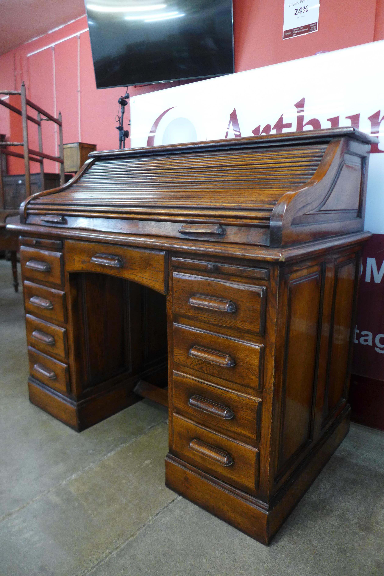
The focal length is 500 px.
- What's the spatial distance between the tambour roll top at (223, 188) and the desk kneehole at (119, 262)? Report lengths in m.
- 0.50 metres
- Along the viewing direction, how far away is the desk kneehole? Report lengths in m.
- 2.00 metres
